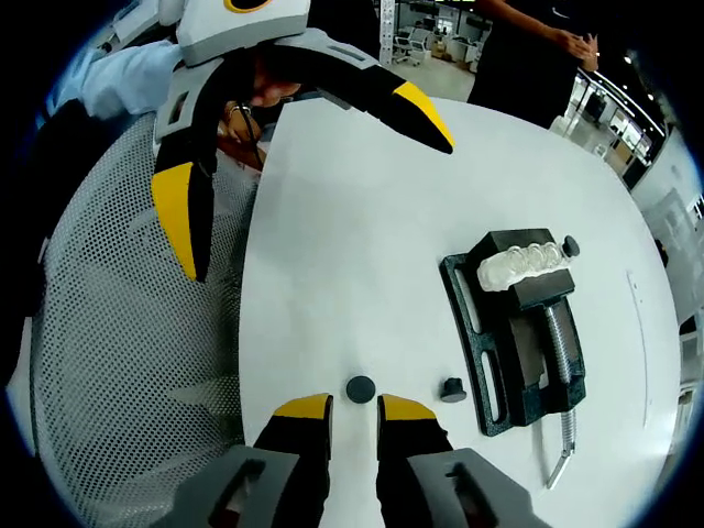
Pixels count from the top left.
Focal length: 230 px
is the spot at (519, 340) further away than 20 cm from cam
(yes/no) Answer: no
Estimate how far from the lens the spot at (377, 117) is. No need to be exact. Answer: 12 cm
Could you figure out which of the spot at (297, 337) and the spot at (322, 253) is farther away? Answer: the spot at (322, 253)
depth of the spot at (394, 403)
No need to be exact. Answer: 9 cm
